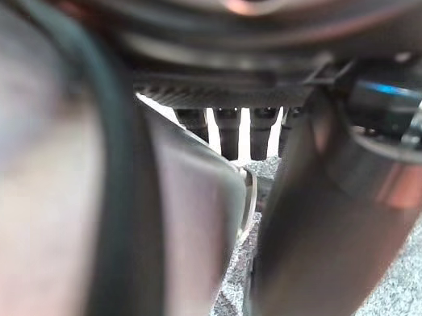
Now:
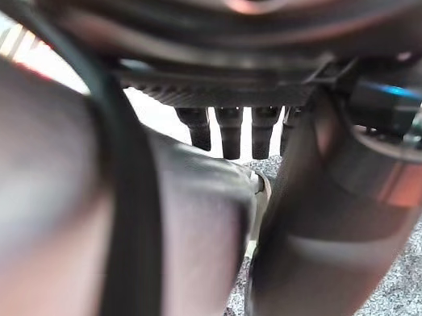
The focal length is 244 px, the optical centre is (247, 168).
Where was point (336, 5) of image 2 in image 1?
on the gripper
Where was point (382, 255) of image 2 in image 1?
on the gripper
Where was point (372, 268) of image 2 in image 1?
on the gripper
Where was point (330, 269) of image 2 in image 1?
on the gripper
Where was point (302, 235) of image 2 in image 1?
on the gripper
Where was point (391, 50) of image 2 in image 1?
on the gripper
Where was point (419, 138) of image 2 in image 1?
on the gripper
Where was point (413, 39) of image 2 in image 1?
on the gripper
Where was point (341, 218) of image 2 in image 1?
on the gripper
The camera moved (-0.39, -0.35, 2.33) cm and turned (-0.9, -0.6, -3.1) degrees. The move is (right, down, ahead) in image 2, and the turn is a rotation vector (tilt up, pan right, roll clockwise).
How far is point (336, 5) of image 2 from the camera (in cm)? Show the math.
In image 1: it moves with the camera, so can't triangulate
Estimated depth: about 4.6 cm
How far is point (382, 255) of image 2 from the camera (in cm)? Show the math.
In image 1: it moves with the camera, so can't triangulate
Estimated depth: about 6.2 cm
